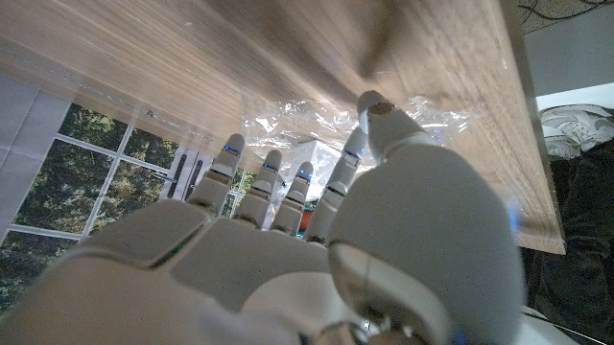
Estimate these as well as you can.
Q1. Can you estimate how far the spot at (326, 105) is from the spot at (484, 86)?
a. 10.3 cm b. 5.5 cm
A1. a

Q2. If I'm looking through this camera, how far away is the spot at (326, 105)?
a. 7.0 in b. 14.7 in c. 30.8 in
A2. a

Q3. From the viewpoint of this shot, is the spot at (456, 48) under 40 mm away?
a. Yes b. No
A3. b

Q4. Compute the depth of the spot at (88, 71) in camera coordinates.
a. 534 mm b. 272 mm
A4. b

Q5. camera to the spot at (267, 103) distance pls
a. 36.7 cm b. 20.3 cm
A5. b

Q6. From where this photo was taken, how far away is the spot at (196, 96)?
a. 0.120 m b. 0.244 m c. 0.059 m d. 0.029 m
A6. b

